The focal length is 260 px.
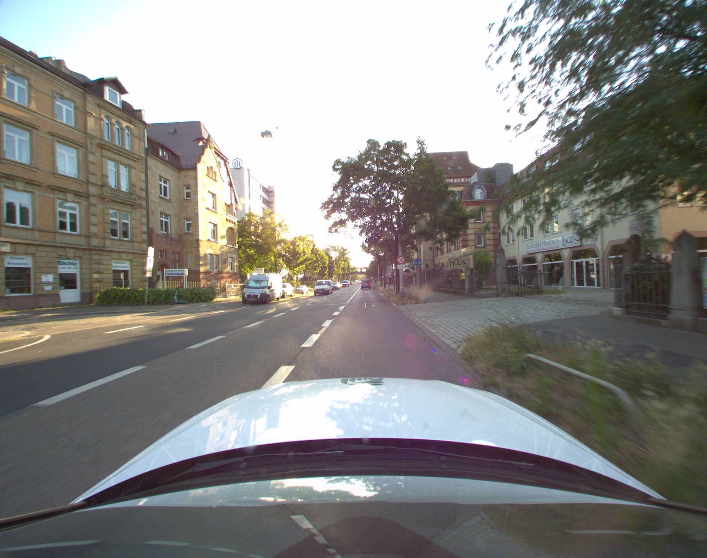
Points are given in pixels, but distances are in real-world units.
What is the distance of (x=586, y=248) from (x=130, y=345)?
28.2 metres

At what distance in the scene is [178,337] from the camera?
8036mm

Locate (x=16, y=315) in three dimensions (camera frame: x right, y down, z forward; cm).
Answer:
(-1855, 206, 1435)

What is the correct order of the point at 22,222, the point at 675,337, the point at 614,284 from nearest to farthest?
the point at 675,337 → the point at 614,284 → the point at 22,222

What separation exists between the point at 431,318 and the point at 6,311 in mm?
23840

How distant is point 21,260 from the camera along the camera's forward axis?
16.4 meters

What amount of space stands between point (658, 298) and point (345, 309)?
1129 centimetres

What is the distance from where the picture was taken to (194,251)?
27.7 meters

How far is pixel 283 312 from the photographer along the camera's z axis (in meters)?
13.9

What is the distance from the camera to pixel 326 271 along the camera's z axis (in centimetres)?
5865

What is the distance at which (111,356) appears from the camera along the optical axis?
232 inches

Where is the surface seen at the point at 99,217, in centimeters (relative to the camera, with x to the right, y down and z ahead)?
(-1963, -449, 2003)

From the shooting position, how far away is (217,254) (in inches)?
1232

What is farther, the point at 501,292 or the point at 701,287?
the point at 501,292

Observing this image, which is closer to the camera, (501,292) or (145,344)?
(145,344)

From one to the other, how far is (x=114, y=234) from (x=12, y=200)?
7.27 metres

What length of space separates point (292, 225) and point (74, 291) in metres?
33.8

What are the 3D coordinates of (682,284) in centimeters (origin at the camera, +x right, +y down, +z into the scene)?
(676, 14, 551)

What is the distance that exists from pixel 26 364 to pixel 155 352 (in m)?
2.52

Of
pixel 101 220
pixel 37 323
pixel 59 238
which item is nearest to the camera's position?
pixel 37 323

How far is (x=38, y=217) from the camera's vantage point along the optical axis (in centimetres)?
1695

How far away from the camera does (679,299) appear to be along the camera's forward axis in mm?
5573

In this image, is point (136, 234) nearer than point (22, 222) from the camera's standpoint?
No
